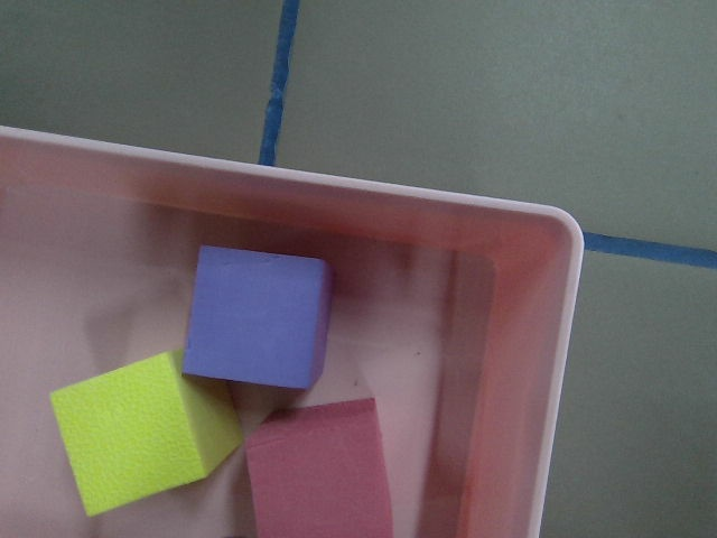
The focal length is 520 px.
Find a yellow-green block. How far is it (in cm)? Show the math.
Pixel: (148, 428)
Edges: (128, 365), (170, 488)
Size in pixels = sqrt((170 - 128)**2 + (488 - 365)**2) = 130 px
True size ~ 5.9 cm
Distance = focal length * true size / size in pixels = 520 * 5.9 / 130 = 23.6 cm
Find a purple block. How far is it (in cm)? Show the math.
Pixel: (260, 305)
Edges: (251, 381), (267, 253)
Size in pixels = sqrt((267 - 251)**2 + (381 - 253)**2) = 129 px
True size ~ 6.1 cm
Distance = focal length * true size / size in pixels = 520 * 6.1 / 129 = 24.6 cm
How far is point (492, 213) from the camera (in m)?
0.210
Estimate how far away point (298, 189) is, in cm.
22.1
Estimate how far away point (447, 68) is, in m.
0.310
